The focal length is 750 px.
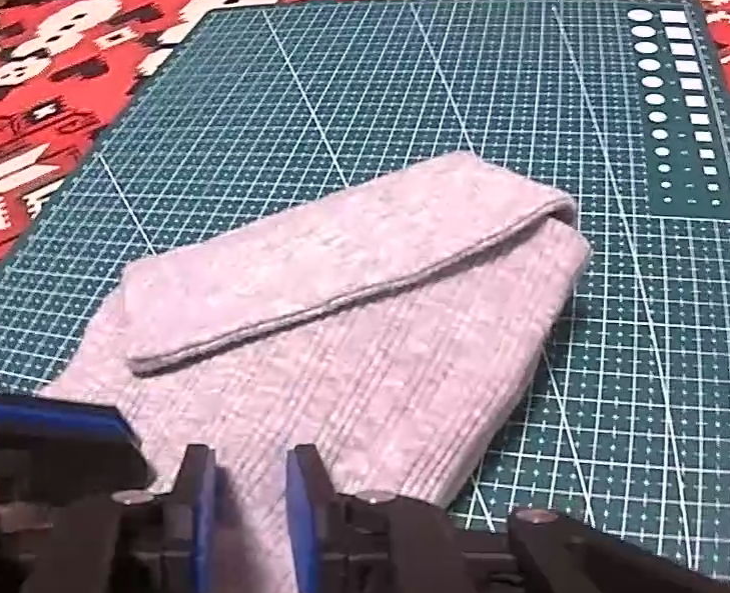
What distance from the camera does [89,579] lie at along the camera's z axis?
70 mm

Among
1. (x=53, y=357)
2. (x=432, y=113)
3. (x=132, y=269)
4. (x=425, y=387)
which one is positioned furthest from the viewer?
(x=432, y=113)

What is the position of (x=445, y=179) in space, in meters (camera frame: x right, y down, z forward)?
(0.023, -0.033, 0.213)

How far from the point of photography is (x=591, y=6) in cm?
36.3

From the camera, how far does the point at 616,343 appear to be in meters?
0.212

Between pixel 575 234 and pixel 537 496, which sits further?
pixel 575 234

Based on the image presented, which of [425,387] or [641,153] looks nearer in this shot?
[425,387]

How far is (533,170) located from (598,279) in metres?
0.061

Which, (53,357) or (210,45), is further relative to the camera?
(210,45)

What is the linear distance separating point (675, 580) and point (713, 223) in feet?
0.644

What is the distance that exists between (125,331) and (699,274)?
17.7cm

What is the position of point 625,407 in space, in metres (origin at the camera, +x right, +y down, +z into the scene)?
(0.073, 0.030, 0.196)

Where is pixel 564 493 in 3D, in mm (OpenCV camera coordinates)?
(52, 50, 181)

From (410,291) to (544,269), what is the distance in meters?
0.038

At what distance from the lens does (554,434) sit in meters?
0.195

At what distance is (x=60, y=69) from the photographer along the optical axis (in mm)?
421

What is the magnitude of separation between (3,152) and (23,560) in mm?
342

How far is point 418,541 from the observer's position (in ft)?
0.285

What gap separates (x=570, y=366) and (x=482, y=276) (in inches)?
1.64

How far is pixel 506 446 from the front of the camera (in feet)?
0.639

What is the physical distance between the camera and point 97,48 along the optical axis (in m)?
0.434

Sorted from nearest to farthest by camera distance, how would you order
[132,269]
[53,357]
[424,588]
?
1. [424,588]
2. [132,269]
3. [53,357]

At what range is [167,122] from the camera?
1.129ft
